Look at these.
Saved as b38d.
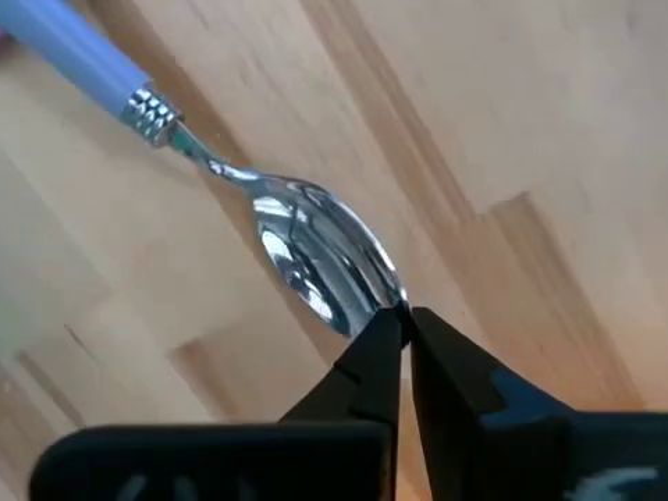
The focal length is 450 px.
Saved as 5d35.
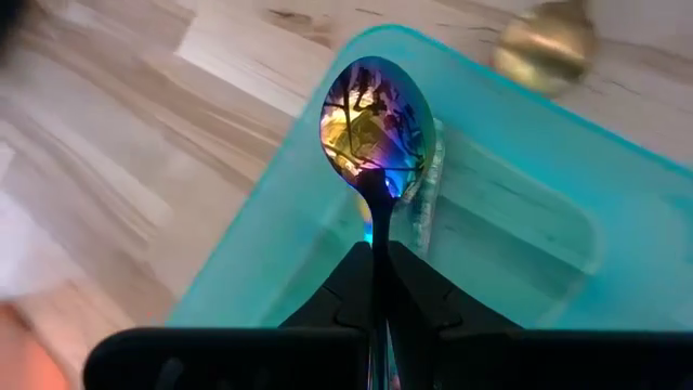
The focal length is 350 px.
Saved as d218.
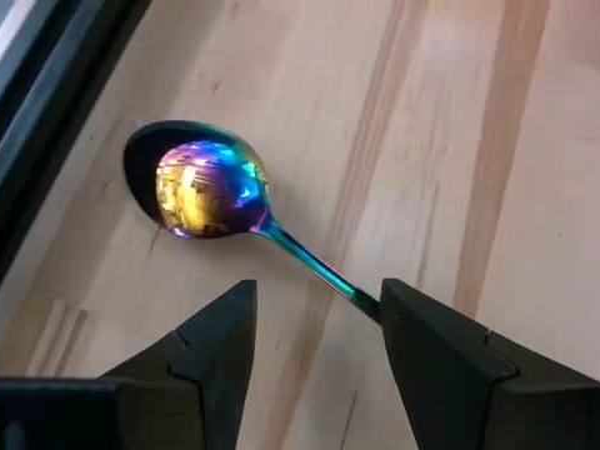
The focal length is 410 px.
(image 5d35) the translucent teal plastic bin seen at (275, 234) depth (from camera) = 194 mm.
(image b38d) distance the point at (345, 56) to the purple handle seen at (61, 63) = 63 mm.
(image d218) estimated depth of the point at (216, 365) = 63 mm.
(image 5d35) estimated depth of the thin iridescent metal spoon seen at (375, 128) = 99 mm.
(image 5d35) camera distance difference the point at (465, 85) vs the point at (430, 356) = 105 mm.
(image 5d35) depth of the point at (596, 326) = 142 mm.
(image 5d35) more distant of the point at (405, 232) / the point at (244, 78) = The point at (244, 78).
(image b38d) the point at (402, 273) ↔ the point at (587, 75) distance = 64 mm.
